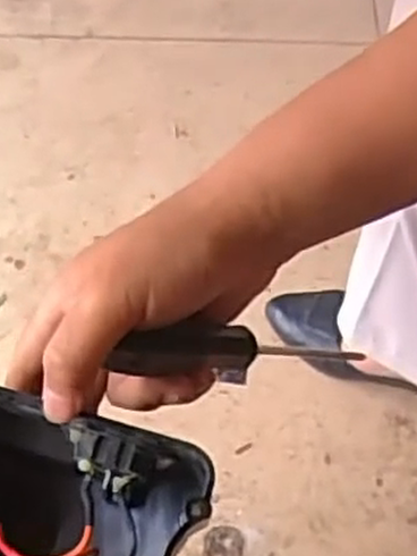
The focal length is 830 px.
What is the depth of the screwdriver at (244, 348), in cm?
39.9
